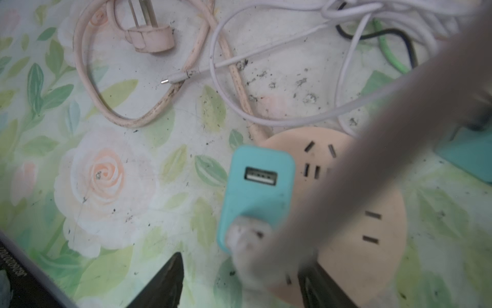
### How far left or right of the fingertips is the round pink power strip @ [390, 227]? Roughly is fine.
Right 8 cm.

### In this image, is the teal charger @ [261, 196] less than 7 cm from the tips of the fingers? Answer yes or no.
Yes.

